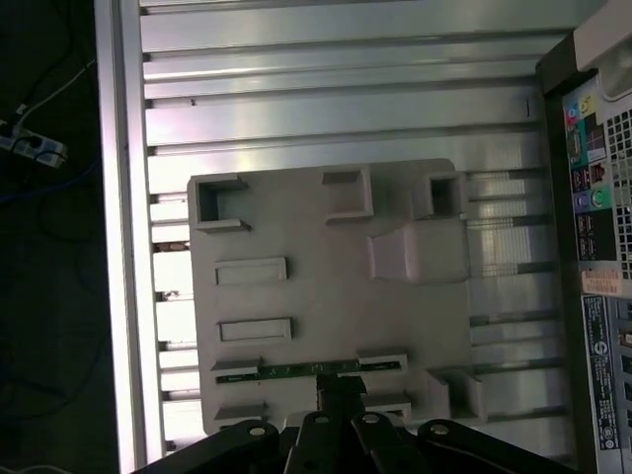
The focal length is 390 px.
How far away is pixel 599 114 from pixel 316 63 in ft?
0.70

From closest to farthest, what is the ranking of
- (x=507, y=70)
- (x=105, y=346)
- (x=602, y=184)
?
1. (x=602, y=184)
2. (x=507, y=70)
3. (x=105, y=346)

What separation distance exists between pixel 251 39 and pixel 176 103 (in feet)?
0.27

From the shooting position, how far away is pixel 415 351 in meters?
0.31

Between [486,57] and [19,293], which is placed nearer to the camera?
[486,57]

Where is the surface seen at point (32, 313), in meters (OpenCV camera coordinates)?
(-0.815, 0.204, 1.118)

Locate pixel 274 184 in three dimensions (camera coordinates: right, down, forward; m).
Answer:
(-0.032, -0.047, 0.314)

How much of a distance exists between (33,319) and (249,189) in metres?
1.14

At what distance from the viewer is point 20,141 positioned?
1116 millimetres

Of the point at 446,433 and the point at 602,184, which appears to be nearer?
the point at 446,433

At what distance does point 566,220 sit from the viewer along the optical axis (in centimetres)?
30.6

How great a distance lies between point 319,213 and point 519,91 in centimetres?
20.0

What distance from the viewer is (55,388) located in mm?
1112

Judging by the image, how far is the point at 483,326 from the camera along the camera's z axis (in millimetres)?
320

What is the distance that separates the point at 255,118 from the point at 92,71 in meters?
1.11

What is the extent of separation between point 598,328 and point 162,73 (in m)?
0.41

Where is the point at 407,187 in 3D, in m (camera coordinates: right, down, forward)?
(0.075, -0.045, 0.316)

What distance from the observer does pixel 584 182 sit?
0.959 feet

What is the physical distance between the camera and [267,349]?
1.008 feet

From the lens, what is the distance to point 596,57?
0.26m

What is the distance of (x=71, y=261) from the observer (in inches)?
44.32

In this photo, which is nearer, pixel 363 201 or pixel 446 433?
pixel 446 433

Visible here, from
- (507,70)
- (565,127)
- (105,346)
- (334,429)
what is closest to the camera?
(334,429)
